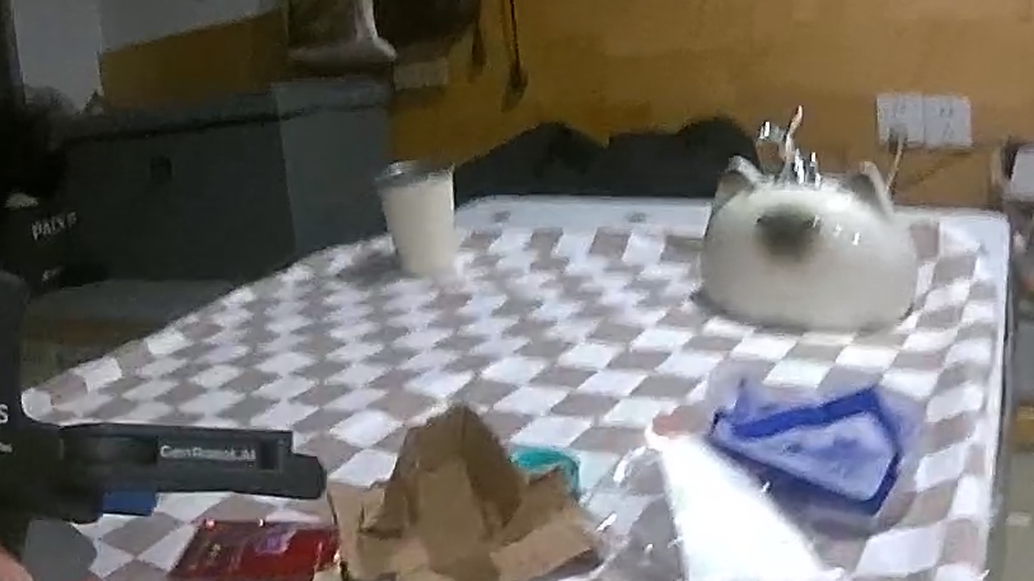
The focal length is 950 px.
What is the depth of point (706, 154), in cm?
155.4
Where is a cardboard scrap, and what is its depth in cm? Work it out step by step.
Position in the image: (457, 525)
Edge pixels: (346, 567), (538, 474)
Span in the image = sqrt((538 - 346)^2 + (567 - 474)^2) = 213 px
Real span: about 9.6 cm
Distance from the camera = focal length * real span / span in the image = 950 * 9.6 / 213 = 42.8 cm
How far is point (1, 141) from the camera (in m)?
2.035
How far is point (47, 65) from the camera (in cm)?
220.4
